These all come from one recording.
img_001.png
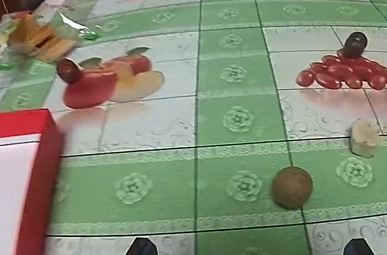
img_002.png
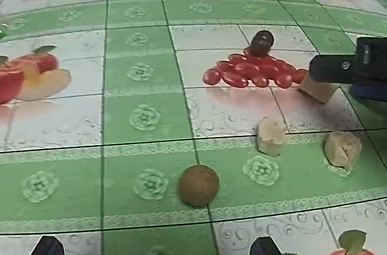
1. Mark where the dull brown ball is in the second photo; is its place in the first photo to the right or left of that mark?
right
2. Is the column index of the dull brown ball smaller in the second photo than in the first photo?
yes
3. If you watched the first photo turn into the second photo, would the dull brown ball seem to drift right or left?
left
